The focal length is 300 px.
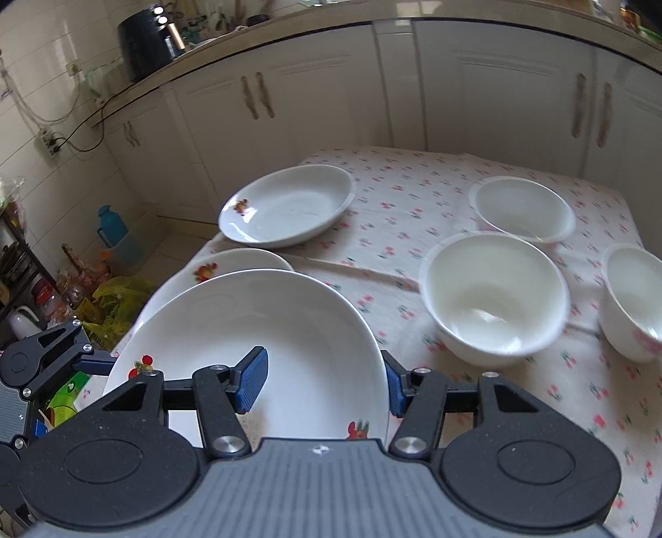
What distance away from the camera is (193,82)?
0.79m

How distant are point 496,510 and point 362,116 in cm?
77.8

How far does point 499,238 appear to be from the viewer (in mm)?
219

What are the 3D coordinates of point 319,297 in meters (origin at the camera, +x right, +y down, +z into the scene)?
(0.000, 0.007, 0.158)

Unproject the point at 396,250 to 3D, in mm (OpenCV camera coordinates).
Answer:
(80, -35, 319)

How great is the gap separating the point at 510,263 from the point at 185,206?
1455mm

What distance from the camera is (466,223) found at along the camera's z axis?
323 millimetres

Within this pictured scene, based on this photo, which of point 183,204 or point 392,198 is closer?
point 392,198

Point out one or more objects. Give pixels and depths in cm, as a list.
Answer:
- cherry-print cloth (414, 199): 37.6 cm

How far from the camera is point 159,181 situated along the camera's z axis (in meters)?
1.32

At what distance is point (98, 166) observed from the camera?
1.31 meters

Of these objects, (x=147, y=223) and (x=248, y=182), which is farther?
(x=147, y=223)

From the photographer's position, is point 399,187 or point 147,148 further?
point 147,148

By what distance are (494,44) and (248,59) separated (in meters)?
0.62

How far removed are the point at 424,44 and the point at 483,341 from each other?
1.946 ft

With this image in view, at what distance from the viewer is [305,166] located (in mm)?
440

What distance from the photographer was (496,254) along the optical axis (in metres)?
0.22

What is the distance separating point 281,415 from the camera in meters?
0.14
